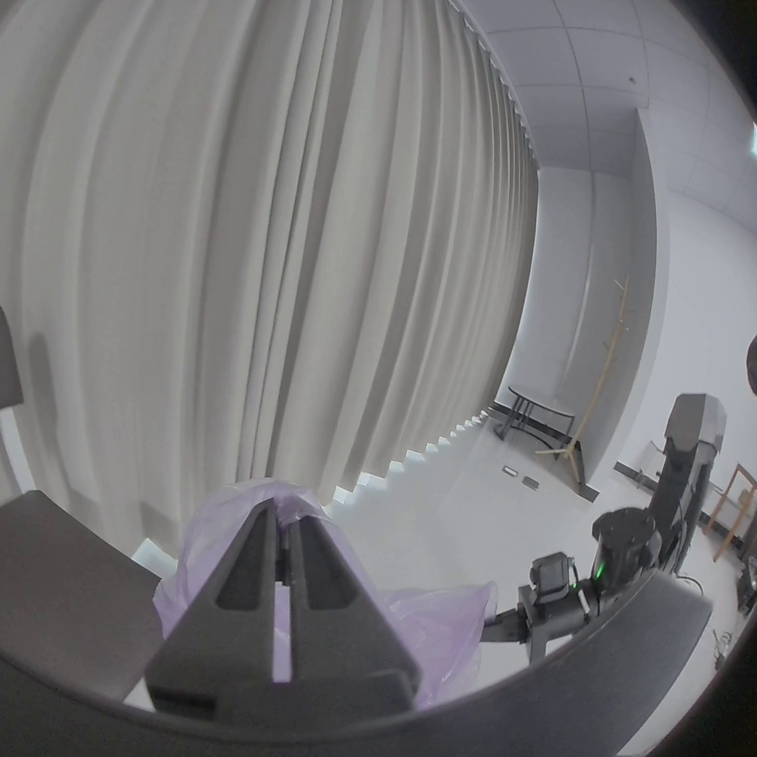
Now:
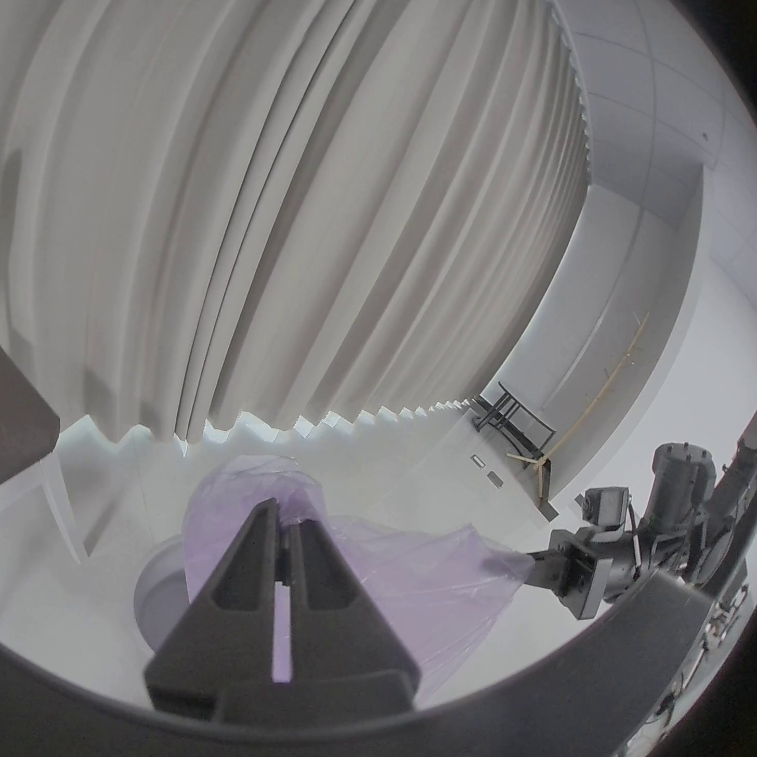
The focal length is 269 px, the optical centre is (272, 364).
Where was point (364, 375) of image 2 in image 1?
[384, 432]
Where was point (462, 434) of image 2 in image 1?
[488, 448]
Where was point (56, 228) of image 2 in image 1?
[98, 403]
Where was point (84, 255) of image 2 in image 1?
[125, 414]
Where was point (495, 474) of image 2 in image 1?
[529, 478]
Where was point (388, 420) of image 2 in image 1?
[416, 461]
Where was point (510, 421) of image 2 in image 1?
[531, 418]
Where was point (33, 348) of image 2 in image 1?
[98, 503]
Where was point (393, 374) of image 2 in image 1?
[409, 421]
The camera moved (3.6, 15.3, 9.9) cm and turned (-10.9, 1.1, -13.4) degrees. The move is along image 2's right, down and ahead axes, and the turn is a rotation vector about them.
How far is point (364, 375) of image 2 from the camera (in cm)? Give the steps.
Match in image 1: (384, 432)
Lens distortion: too large to triangulate
Depth by eye ~ 113.9 cm
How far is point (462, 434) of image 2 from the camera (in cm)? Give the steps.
Match in image 1: (488, 448)
Lens distortion: too large to triangulate
Depth by eye ~ 170.6 cm
